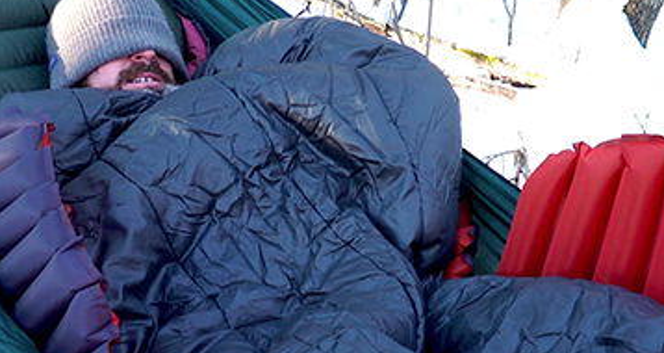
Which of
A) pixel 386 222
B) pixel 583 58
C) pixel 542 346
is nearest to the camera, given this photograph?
pixel 542 346

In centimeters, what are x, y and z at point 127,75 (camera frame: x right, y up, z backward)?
(-38, 19, -188)

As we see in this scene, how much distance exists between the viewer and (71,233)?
49.8 inches

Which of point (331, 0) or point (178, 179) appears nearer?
point (178, 179)

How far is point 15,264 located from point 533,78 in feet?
5.50

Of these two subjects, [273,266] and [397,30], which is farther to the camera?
[397,30]

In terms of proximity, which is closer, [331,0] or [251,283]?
[251,283]

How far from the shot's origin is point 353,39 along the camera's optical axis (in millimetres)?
1765

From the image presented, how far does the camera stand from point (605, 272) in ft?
4.77

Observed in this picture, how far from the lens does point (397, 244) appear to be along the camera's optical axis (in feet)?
5.01

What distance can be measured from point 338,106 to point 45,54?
0.74 m

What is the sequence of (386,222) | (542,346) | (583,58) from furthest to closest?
(583,58) > (386,222) > (542,346)

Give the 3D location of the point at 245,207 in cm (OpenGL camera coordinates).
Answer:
(-13, -5, -151)

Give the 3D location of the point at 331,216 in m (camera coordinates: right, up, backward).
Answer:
(0.00, -0.06, -1.53)

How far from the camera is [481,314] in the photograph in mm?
1368

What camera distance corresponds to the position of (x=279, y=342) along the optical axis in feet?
4.18

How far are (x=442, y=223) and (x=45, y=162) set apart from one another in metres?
0.61

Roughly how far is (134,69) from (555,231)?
847 millimetres

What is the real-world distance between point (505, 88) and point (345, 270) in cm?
131

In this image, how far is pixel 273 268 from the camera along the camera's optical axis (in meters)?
1.45

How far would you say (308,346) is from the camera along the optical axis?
4.02ft

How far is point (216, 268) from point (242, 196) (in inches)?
5.3

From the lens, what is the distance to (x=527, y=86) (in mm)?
2632
